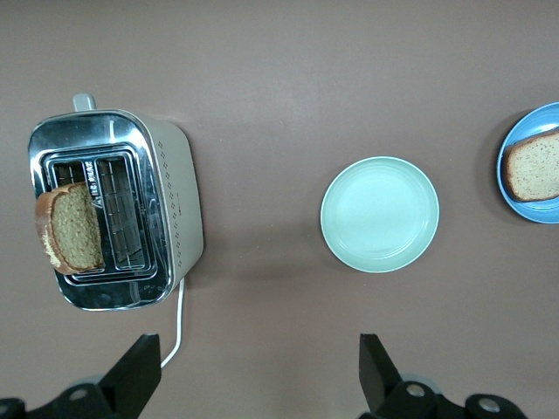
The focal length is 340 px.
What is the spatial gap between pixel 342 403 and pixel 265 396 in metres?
0.151

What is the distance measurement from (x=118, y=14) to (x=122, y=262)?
402 mm

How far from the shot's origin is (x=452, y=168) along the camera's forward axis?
574 millimetres

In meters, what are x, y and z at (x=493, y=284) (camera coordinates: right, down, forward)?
(0.383, 0.128, 0.608)

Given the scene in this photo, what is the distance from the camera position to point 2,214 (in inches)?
23.50

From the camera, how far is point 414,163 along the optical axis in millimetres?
574

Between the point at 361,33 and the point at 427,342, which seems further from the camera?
the point at 427,342

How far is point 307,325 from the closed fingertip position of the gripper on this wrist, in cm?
48.7

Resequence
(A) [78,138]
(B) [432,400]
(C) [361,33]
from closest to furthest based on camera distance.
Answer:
1. (B) [432,400]
2. (A) [78,138]
3. (C) [361,33]

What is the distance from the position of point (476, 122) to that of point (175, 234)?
1.677ft

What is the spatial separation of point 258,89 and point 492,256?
50.1 cm

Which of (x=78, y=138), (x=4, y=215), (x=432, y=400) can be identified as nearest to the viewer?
(x=432, y=400)

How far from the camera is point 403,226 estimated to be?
1.924 feet

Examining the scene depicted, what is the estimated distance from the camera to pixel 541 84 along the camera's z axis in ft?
1.802

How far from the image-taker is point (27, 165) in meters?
0.582

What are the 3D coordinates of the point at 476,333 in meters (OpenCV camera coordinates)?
(0.361, 0.223, 0.624)

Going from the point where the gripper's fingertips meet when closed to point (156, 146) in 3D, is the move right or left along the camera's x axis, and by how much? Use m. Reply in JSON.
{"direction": "left", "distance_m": 0.144}

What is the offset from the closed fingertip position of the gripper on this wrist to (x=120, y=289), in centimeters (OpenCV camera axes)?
(-19.4, 3.4, 26.0)

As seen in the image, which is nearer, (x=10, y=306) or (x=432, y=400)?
(x=432, y=400)

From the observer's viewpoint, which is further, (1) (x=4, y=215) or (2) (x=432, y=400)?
(1) (x=4, y=215)

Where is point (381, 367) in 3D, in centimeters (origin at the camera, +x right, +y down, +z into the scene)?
(3.5, 5.5, 11.9)

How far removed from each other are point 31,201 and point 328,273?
0.544m

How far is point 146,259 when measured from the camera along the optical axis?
1.379 feet

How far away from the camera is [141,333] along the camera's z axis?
24.88 inches

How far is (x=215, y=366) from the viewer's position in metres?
0.641

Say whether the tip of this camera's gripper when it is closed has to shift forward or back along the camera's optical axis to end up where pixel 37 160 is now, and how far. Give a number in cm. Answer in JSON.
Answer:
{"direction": "forward", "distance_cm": 23.3}

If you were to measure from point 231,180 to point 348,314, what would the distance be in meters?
0.324
